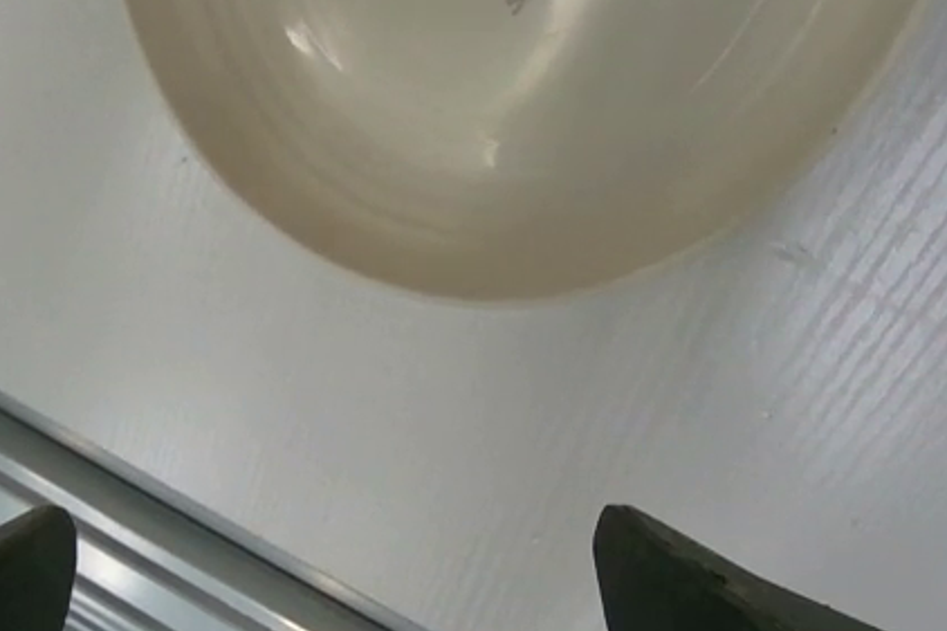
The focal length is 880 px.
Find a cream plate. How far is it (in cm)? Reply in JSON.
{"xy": [535, 59], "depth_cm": 22.6}
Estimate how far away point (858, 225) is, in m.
0.21
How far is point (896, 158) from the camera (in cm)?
20.4
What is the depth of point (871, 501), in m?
0.24
